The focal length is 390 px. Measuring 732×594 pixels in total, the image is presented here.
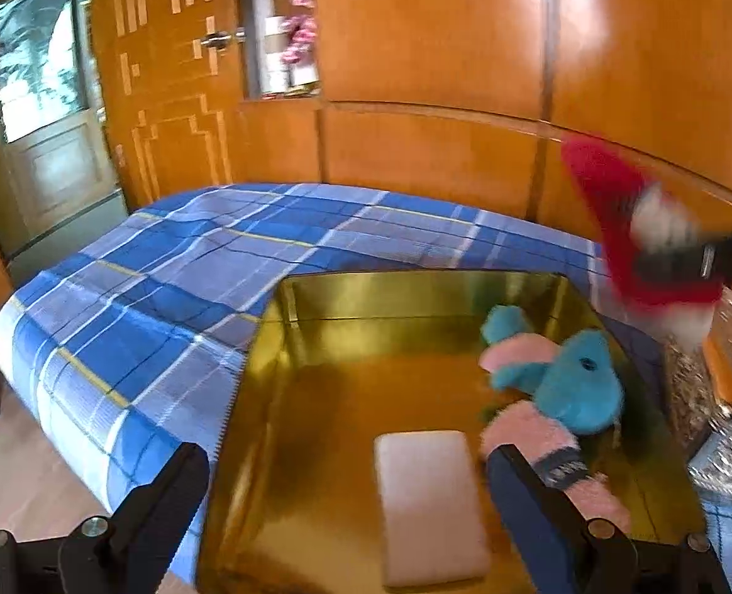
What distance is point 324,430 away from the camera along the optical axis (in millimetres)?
263

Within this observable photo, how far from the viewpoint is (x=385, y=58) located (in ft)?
1.799

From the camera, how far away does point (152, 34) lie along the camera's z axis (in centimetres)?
107.8

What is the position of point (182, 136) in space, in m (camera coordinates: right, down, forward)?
(-0.696, -0.645, 1.292)

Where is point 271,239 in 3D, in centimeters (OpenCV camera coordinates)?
(-13.1, -8.1, 52.6)

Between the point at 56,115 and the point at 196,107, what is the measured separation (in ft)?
8.136

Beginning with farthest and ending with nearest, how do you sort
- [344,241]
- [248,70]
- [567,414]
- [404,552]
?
[248,70] → [344,241] → [567,414] → [404,552]

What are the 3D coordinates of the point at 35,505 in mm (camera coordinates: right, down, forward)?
(-858, 514, 611)

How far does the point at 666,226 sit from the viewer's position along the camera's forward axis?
0.397 feet

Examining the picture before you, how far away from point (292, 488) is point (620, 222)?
237mm

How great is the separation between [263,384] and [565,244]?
45.3 centimetres

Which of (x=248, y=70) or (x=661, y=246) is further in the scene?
(x=248, y=70)

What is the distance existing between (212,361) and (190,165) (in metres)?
1.302

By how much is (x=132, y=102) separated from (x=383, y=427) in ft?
5.688

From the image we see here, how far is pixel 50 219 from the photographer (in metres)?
2.396

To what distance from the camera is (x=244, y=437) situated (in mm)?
227

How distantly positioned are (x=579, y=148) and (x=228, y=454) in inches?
9.52

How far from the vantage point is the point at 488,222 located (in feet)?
1.814

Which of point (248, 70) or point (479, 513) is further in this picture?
point (248, 70)

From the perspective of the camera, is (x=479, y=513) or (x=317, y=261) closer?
(x=479, y=513)

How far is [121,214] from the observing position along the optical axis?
2.767 m

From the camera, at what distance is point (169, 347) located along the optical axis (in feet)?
1.103

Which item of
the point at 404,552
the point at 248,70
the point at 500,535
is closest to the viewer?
the point at 404,552
